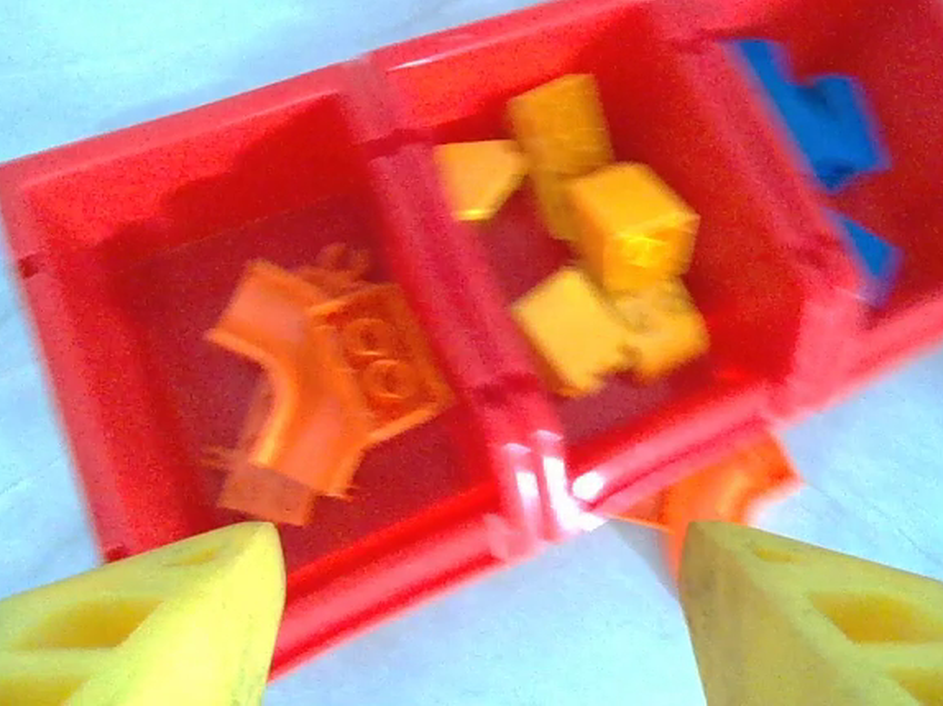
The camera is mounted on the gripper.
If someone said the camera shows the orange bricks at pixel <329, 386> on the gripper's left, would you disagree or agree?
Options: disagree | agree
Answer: agree
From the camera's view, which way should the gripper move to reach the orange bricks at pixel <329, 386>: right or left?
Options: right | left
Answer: left
